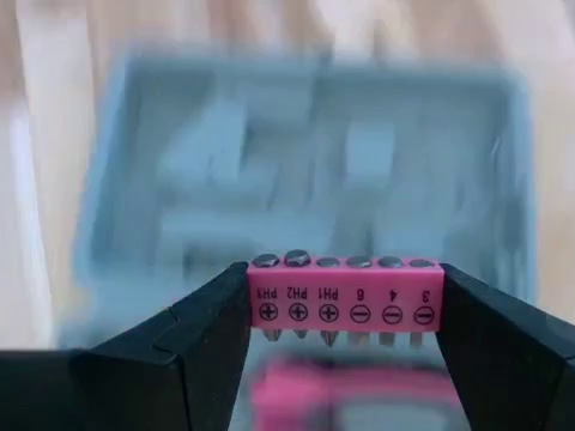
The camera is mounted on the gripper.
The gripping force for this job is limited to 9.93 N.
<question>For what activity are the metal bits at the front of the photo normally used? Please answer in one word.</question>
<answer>Screwdriving</answer>
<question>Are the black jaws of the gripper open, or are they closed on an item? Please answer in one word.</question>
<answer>Closed</answer>
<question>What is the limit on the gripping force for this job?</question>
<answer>The gripping force is limited to 9.93 N.</answer>
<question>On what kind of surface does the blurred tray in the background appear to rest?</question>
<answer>A light wooden surface</answer>
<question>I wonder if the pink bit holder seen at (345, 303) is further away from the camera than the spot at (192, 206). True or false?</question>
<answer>false</answer>
